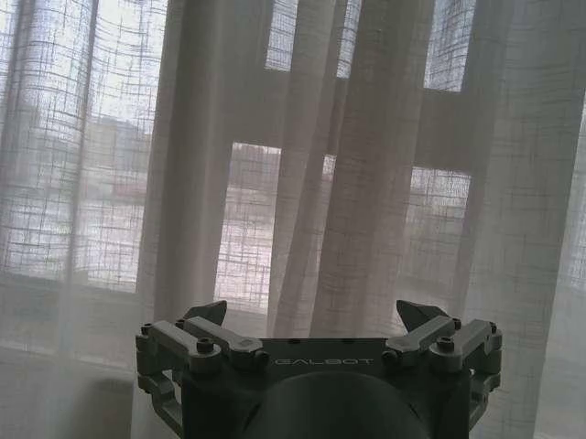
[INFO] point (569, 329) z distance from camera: 0.454 m
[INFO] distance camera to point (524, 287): 0.419 m
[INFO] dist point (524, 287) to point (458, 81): 0.253 m
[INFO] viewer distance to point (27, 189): 0.442 m
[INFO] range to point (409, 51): 0.430 m
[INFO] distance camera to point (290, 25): 0.470 m
